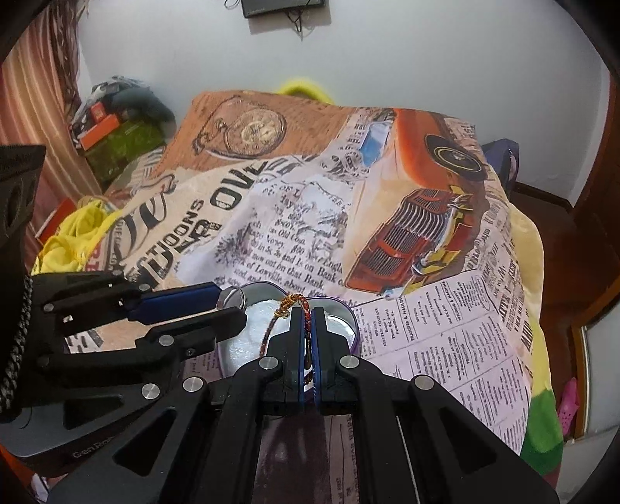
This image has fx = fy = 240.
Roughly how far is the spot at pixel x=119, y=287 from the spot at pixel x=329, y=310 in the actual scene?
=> about 0.13 meters
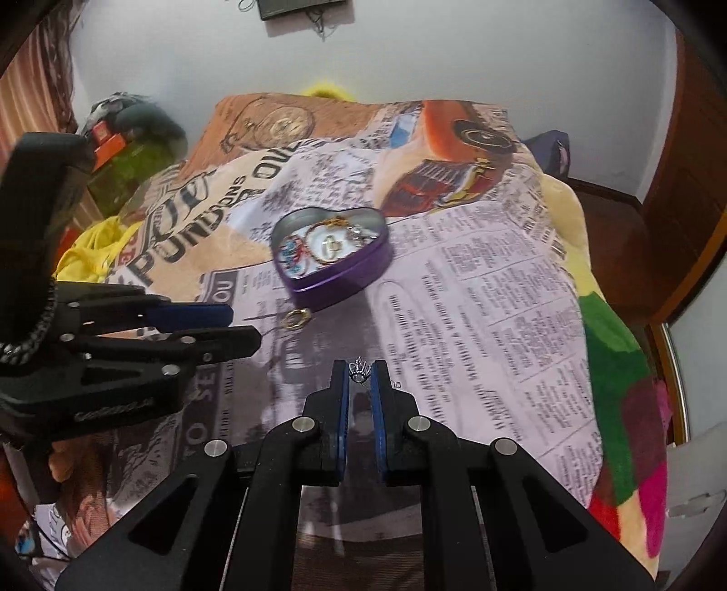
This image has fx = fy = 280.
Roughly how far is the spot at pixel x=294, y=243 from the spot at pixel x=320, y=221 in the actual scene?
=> about 0.03 meters
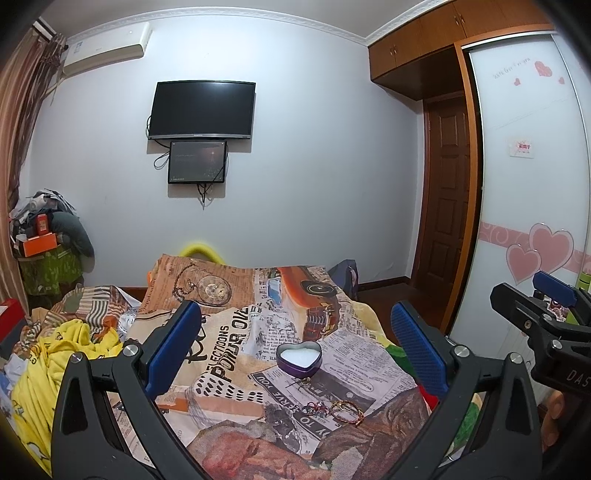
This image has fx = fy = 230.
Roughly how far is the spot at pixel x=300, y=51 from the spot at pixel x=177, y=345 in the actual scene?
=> about 2.07 meters
